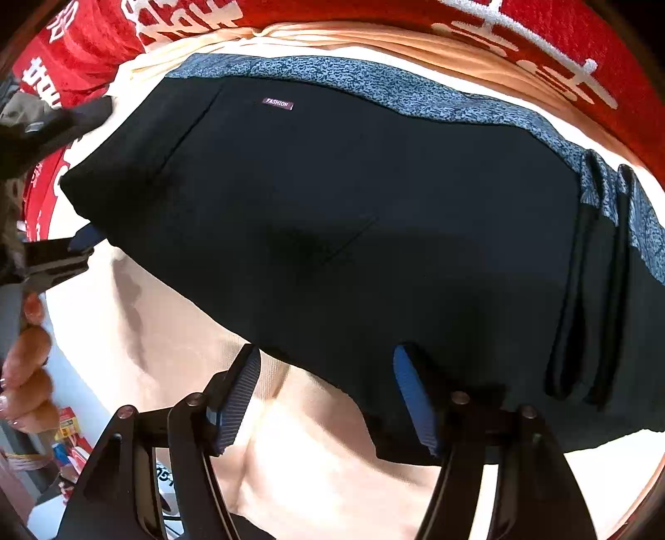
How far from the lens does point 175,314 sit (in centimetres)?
16.8

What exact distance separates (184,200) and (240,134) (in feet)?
0.175

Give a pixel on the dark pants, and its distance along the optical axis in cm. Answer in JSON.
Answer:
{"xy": [333, 216], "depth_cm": 11.6}

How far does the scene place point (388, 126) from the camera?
0.119 meters

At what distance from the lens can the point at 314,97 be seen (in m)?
0.130

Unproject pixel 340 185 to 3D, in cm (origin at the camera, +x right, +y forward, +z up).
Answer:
(0.6, 11.7, 4.6)

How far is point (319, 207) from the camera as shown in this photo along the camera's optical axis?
0.385 feet

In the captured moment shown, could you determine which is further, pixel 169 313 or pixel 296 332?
pixel 169 313

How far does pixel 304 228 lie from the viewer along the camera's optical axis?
11.9 centimetres

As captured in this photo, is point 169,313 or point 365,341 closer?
point 365,341

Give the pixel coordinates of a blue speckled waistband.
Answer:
(374, 87)

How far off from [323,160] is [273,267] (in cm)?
6.0

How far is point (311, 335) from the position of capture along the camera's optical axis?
0.117 meters

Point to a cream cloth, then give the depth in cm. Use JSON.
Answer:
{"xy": [175, 332], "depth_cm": 17.0}

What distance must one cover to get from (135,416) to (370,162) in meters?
0.147

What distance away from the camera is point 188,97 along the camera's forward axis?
0.151 metres

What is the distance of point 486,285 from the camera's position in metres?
0.097

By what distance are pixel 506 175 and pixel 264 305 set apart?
0.141m

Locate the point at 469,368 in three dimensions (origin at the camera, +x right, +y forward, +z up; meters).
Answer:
(0.063, 0.098, -0.039)
